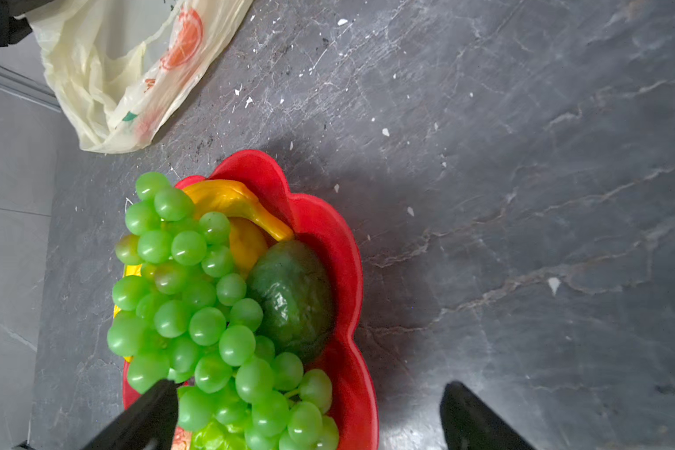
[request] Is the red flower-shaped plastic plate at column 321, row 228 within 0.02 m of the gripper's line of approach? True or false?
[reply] True
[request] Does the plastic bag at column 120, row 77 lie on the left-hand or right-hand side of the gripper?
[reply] It's left for the plastic bag at column 120, row 77.
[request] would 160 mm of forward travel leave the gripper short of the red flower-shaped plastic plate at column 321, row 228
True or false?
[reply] False
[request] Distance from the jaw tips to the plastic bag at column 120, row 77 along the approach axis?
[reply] Around 0.369 m to go.
